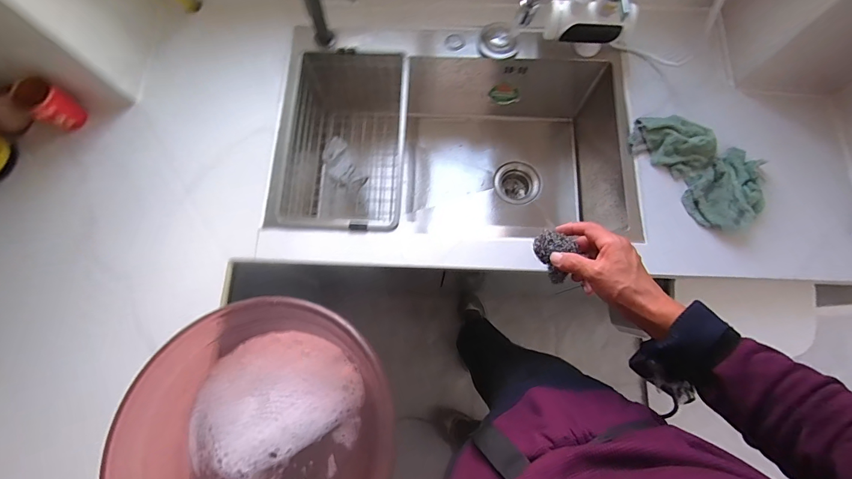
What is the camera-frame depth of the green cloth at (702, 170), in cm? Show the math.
Opposite edges: (630, 134), (762, 210)
Real size parallel to the image plane ≈ 27.7 cm
Size in the image = √((762 - 630)² + (210 - 134)²) = 152 px
Focal length ≈ 380 px
Distance = focal length · real size / size in the image = 380 · 27.7 / 152 = 69.2 cm
